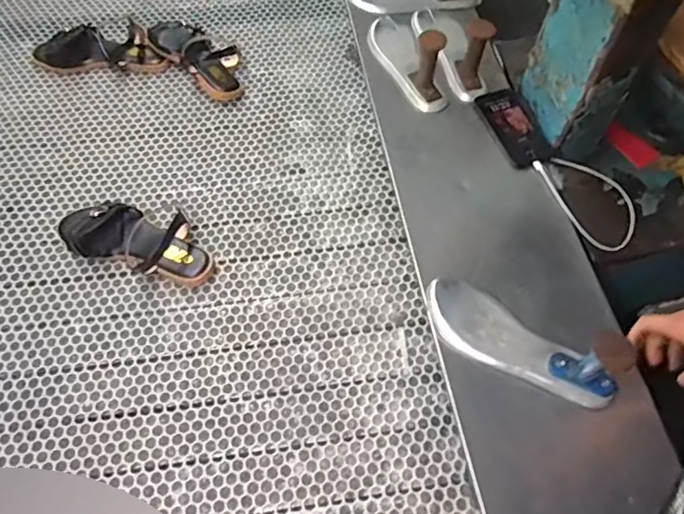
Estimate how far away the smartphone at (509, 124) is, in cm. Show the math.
Edge pixels: (486, 93), (531, 165)
True span parallel to the image plane ≈ 13.4 cm
Span in the image = √((531 - 486)² + (165 - 93)²) = 85 px
Focal length ≈ 530 px
Depth = focal length × true span / span in the image = 530 × 13.4 / 85 = 83.6 cm
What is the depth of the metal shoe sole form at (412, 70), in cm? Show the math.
Edge pixels: (376, 19), (442, 110)
True span parallel to the image plane ≈ 19.1 cm
Span in the image = √((442 - 376)² + (110 - 19)²) = 112 px
Depth = focal length × true span / span in the image = 530 × 19.1 / 112 = 90.4 cm
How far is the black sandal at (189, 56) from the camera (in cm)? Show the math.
Edge pixels: (156, 23), (241, 95)
True span parallel to the image plane ≈ 19.5 cm
Span in the image = √((241 - 156)² + (95 - 23)²) = 111 px
Depth = focal length × true span / span in the image = 530 × 19.5 / 111 = 93.1 cm
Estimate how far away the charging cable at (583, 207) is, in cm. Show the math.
Edge pixels: (551, 157), (619, 251)
True span parallel to the image plane ≈ 17.4 cm
Span in the image = √((619 - 551)² + (251 - 157)²) = 116 px
Depth = focal length × true span / span in the image = 530 × 17.4 / 116 = 79.5 cm
